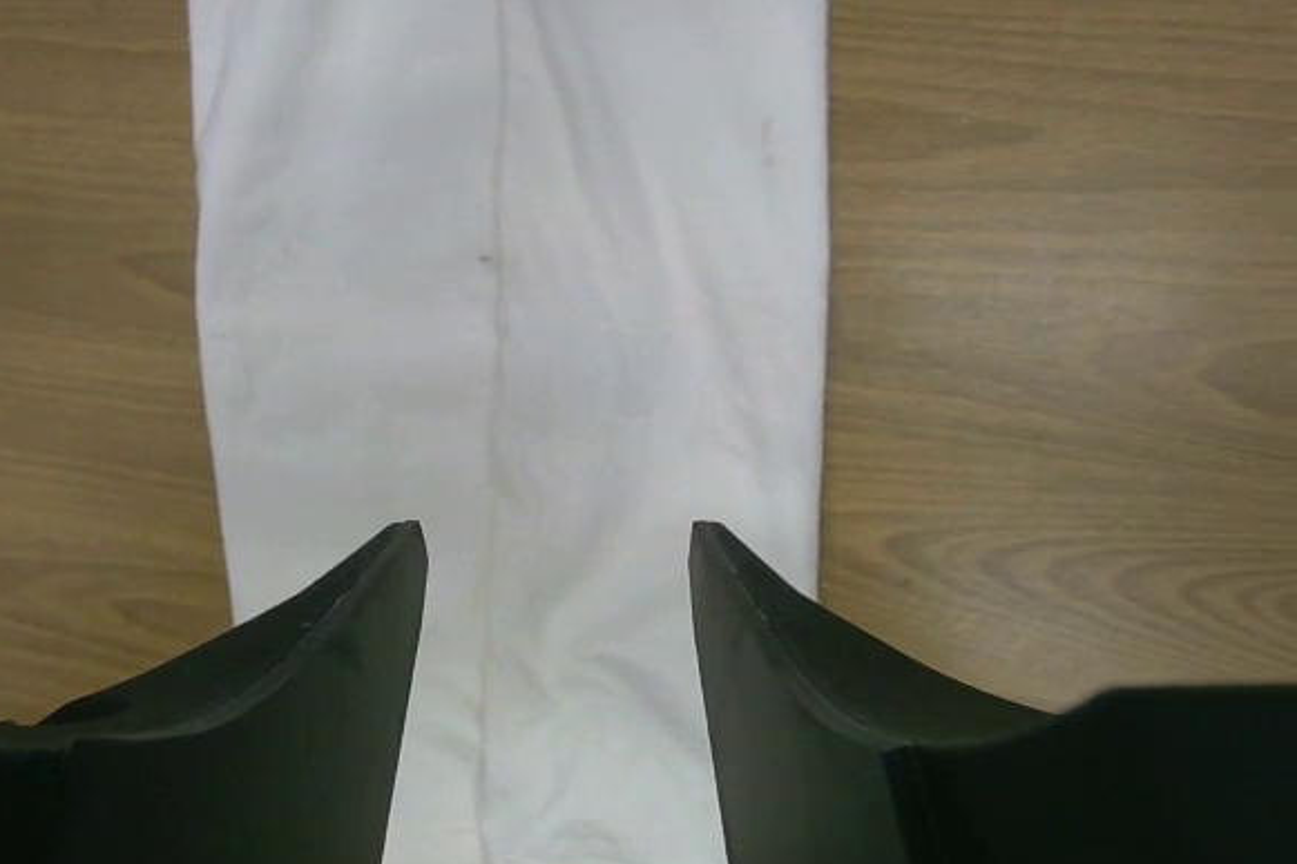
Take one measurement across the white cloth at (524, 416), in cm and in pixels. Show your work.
True size ≈ 22.1 cm
Edge pixels: (208, 416), (818, 416)
Size in pixels = 818 − 208 = 610 px
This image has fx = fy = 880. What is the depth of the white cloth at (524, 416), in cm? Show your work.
Depth = focal length × true size / size in pixels = 880 × 22.1 / 610 = 31.9 cm
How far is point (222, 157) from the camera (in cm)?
31.5
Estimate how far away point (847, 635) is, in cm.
9.5
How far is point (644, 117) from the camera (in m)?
0.285
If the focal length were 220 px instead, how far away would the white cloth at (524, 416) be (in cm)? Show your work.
Depth = focal length × true size / size in pixels = 220 × 22.1 / 610 = 8.0 cm
